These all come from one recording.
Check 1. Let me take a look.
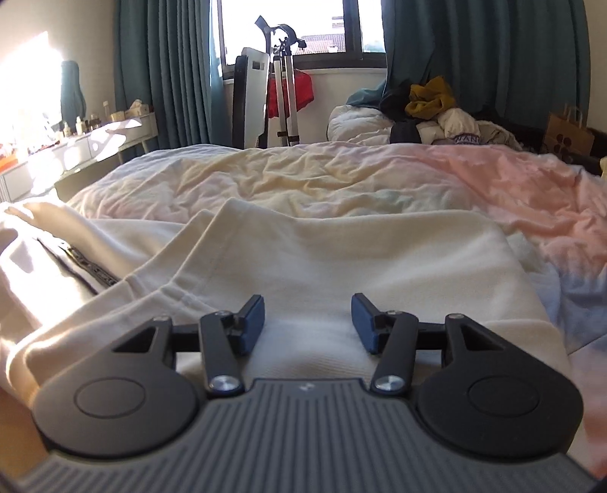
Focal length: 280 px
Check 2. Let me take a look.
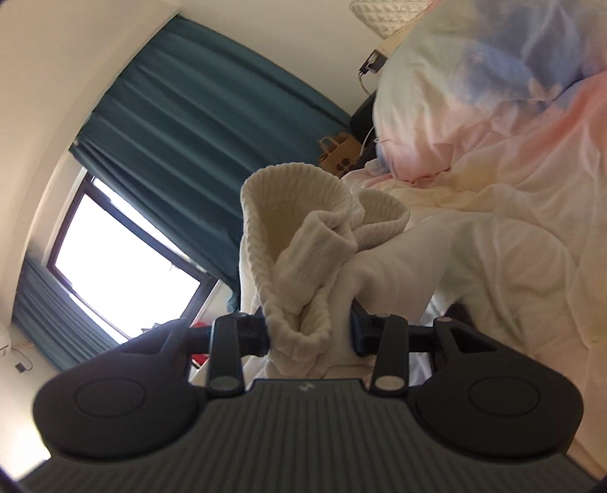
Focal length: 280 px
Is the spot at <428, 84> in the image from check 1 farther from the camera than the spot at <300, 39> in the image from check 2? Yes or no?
no
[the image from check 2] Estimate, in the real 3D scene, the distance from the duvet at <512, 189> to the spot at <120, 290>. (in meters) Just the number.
2.365
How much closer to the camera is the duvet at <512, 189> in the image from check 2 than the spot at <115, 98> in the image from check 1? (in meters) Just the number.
1.227
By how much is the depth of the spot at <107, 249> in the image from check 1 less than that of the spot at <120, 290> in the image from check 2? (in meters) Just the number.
1.602
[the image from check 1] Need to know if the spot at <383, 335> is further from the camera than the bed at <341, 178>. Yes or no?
no
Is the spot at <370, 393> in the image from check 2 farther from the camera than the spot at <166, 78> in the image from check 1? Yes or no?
no
